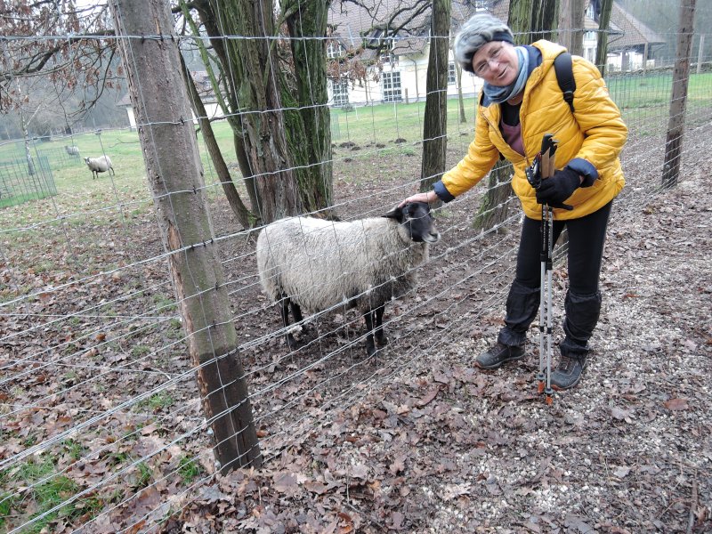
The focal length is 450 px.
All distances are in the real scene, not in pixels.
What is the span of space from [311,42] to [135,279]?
4.35 meters

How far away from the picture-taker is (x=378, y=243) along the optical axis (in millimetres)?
4527

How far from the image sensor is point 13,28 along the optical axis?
23.4 feet

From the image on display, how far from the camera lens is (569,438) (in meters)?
3.03

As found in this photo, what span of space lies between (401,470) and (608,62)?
9577 millimetres

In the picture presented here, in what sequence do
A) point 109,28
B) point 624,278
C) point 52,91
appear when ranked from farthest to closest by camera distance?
1. point 52,91
2. point 109,28
3. point 624,278

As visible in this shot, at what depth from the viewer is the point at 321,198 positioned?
20.5 ft

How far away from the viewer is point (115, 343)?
5.24 m

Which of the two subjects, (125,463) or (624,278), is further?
(624,278)

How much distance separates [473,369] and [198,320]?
2.39 meters

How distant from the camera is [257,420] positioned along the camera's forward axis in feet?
11.3

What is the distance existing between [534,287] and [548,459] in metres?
1.33

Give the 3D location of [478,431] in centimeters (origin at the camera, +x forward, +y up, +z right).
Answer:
(318, -117, 87)

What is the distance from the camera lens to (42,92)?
9.32 m

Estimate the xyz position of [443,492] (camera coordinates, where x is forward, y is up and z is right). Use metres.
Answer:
(2.74, -1.38, 0.54)

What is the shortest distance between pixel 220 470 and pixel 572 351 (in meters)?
2.73

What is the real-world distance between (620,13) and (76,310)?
443 inches

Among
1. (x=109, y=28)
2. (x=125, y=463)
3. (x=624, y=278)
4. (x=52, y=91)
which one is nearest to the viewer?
(x=125, y=463)

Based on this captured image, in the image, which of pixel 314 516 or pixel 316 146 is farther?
pixel 316 146

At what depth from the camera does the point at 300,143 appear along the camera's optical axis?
5.88 meters

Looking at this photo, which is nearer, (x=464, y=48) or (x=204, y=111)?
(x=464, y=48)

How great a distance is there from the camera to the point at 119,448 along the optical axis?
334 centimetres

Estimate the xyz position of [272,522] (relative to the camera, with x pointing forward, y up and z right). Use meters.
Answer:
(2.54, -1.45, -0.47)
